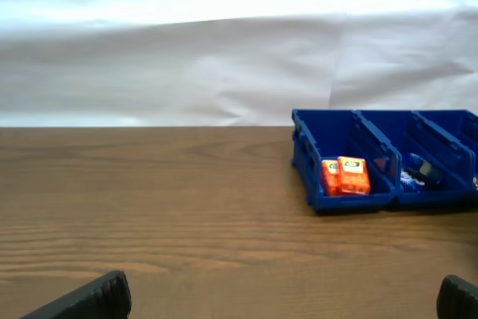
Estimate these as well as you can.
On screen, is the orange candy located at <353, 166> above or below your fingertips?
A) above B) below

A) above

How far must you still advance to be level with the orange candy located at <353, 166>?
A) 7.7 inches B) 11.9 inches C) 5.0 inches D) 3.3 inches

B) 11.9 inches

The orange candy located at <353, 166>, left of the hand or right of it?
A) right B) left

A) right

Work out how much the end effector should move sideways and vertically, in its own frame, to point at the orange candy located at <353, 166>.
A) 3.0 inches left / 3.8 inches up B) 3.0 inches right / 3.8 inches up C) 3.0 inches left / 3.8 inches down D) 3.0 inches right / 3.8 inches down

D) 3.0 inches right / 3.8 inches down

